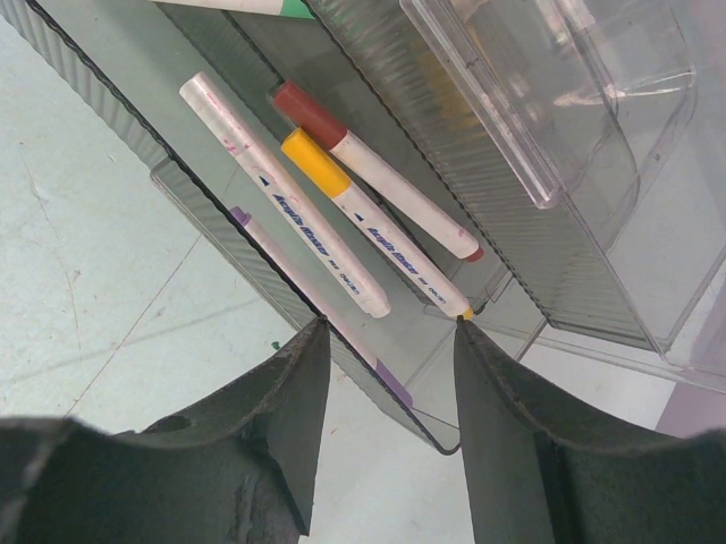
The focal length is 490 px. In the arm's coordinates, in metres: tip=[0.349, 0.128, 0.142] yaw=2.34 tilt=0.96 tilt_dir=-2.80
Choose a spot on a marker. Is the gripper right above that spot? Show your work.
Marker: pixel (334, 136)
Going straight down, the gripper lands at: (267, 291)
Offset right in the picture: about 0.007 m
Offset up in the picture: about 0.069 m
Picture right, in the arm's axes = (cos(yaw), sin(yaw)) = (cos(2.34), sin(2.34)) = (-0.696, 0.718)
Picture up, in the arm's axes = (-sin(yaw), cos(yaw)) = (-0.718, -0.696)
Move = offset right * picture right + offset up * picture up = 0.007 * (-0.696, 0.718) + 0.069 * (-0.718, -0.696) = (-0.054, -0.043) m
Target = tip + move = (0.349, 0.128) + (-0.054, -0.043) = (0.295, 0.085) m
Distance to move = sqrt((-0.054)^2 + (-0.043)^2) = 0.069 m
Lined up (within 0.02 m)? 0.069 >= 0.02, so no
